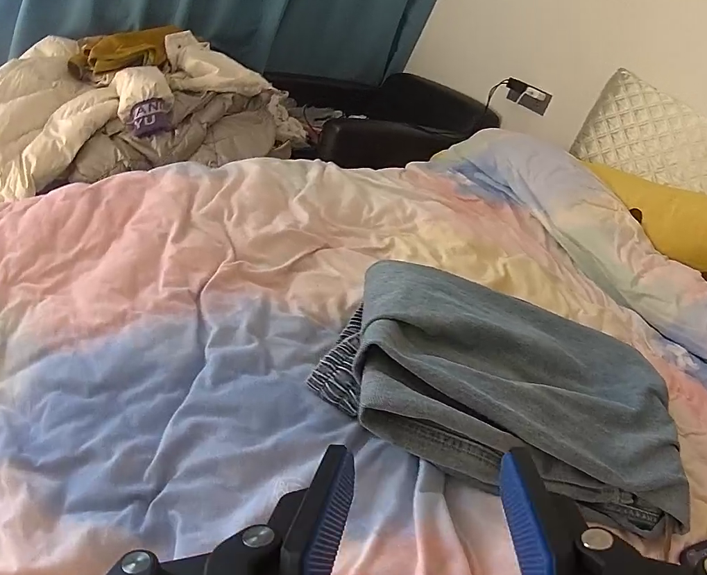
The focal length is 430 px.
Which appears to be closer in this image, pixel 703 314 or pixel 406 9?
pixel 703 314

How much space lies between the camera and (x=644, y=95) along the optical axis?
913 mm

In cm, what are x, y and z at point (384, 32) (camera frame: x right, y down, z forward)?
(8.2, -109.6, 158.7)

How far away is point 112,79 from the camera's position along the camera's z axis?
82.3 cm

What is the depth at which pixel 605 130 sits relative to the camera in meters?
1.01

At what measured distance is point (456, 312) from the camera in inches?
13.73

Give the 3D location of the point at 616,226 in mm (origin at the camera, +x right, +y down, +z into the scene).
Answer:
(506, -138, 717)

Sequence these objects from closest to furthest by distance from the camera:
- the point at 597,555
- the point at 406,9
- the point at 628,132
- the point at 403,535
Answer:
the point at 597,555
the point at 403,535
the point at 628,132
the point at 406,9

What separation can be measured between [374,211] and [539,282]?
26.2cm

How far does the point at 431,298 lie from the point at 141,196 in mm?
370

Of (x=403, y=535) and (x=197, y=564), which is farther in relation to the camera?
(x=403, y=535)

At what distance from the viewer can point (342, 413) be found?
324 mm

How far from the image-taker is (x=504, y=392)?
29.5 cm

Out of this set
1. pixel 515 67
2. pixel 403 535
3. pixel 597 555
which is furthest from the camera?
pixel 515 67

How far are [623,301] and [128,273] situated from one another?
29.73 inches

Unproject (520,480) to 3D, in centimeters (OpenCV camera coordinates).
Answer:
(4.1, 4.8, 9.3)

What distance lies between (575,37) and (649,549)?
1.45 meters

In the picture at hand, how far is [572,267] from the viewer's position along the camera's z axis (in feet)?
2.40

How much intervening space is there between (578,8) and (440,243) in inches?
46.69

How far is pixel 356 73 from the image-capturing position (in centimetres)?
167.6

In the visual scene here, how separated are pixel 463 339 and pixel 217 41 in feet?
4.65

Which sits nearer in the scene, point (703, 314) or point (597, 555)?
point (597, 555)

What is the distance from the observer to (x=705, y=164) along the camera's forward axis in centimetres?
80.0
